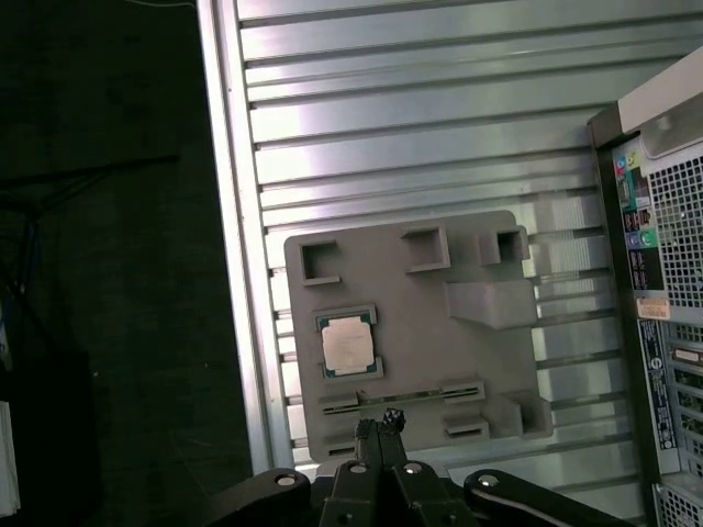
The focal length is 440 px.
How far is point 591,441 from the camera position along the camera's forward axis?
1.351 ft

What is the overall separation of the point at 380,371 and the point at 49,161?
4.280ft

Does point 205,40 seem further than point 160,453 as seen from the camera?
No

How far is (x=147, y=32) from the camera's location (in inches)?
49.89

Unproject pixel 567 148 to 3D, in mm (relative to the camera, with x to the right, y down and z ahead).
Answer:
(210, -117, 418)

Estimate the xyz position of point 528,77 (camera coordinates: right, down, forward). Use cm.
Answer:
(17.3, -18.6, 41.8)

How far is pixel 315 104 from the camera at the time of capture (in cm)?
41.3

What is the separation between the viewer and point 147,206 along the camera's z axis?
1.244m

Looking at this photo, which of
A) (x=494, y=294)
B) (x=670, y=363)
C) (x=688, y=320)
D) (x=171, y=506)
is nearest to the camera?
(x=494, y=294)

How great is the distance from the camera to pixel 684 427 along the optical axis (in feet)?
1.255

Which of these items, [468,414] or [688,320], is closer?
[688,320]

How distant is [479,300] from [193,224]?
43.28 inches

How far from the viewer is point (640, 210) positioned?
0.374 metres

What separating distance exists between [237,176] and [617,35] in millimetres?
394

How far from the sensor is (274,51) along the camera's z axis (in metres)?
0.413

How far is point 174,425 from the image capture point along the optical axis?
1.226 metres

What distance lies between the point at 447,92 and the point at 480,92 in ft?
0.105

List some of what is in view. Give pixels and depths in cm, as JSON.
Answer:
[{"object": "tray", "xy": [417, 363], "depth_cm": 40.1}, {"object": "cpu", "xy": [349, 346], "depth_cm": 38.4}]
